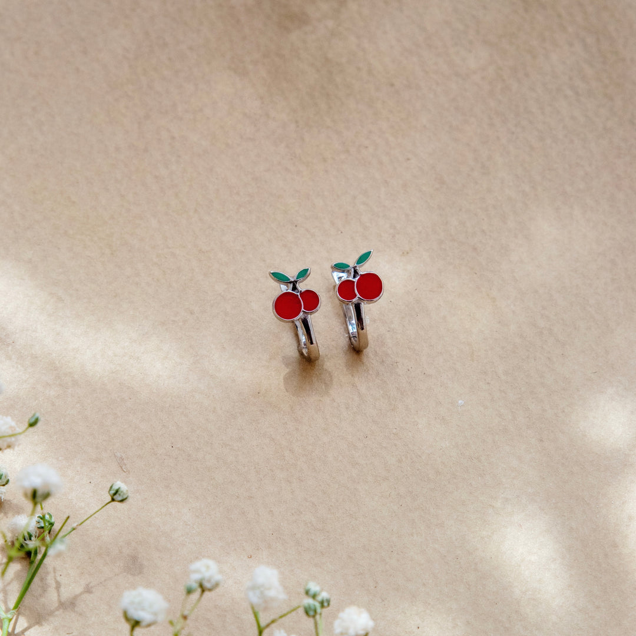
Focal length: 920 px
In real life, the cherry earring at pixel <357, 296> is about 15 millimeters long.
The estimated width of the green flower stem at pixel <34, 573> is 1 millimeter.
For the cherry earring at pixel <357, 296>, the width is 7 millimeters.
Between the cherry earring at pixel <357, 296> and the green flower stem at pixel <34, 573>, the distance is 65 millimeters.
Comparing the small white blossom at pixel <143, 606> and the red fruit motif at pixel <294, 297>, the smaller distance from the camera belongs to the small white blossom.
